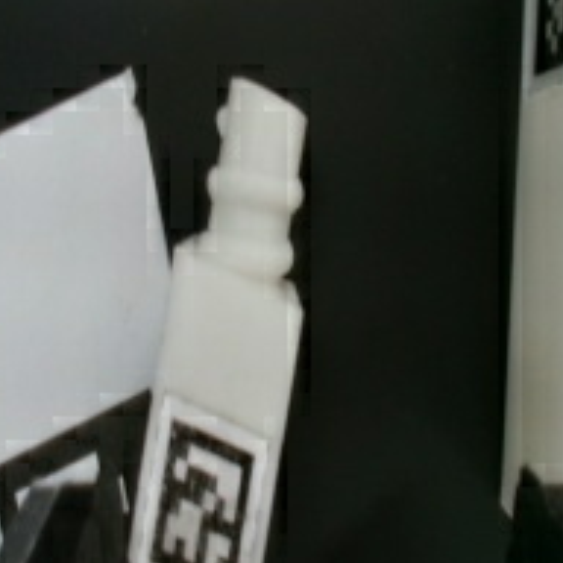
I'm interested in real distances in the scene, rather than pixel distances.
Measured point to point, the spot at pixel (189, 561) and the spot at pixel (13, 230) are 7 centimetres apart.
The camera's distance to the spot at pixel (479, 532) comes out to 14 centimetres.
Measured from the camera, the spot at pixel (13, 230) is 13 centimetres away.
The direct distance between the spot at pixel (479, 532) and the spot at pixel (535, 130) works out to 7 centimetres.
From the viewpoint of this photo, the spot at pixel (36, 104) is 13 centimetres away.
